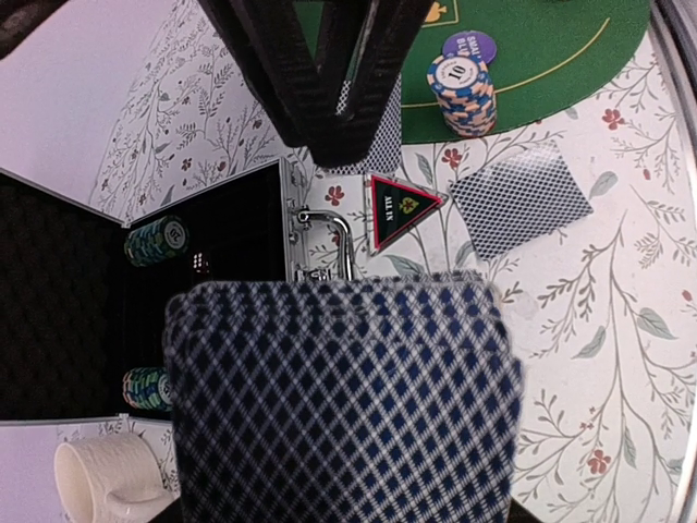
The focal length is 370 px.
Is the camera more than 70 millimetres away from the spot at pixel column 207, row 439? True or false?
false
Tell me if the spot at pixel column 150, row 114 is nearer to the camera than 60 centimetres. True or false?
true
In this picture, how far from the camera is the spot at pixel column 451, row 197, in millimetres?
253 millimetres.
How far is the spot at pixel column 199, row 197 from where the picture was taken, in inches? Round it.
About 12 inches from the camera.
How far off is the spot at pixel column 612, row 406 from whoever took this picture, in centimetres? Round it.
Roughly 18 centimetres from the viewpoint.
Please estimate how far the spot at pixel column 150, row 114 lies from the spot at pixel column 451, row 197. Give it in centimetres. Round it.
Roughly 43 centimetres in a straight line.
